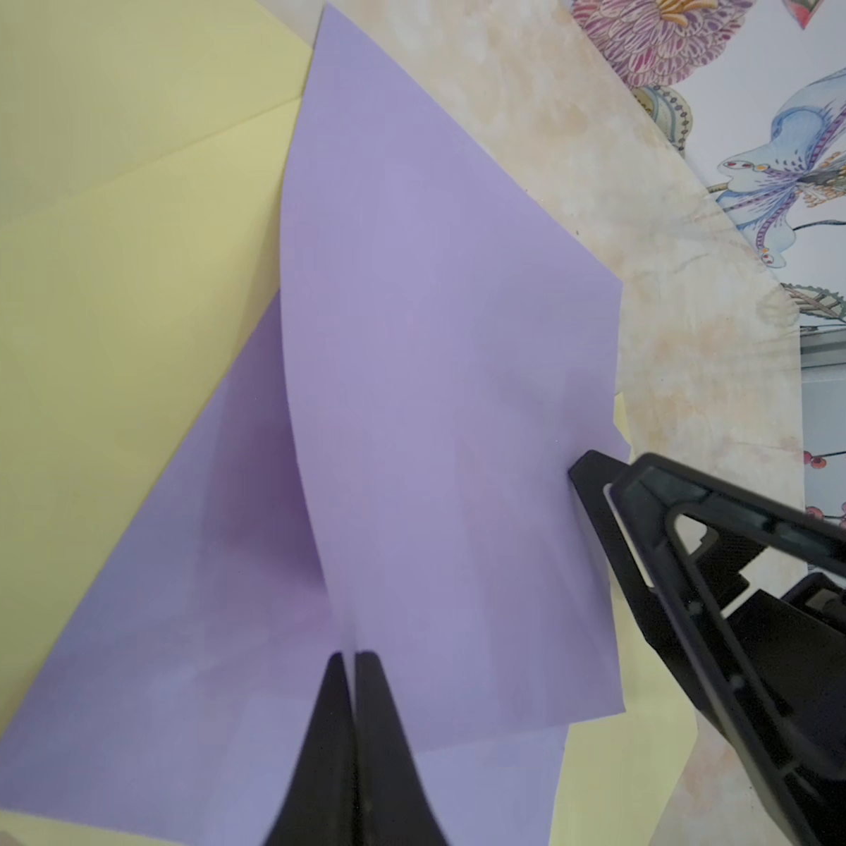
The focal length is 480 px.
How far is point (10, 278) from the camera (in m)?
0.098
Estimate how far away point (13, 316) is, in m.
0.098
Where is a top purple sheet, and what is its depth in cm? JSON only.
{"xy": [454, 309], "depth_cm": 17.2}
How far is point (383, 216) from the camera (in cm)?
15.6
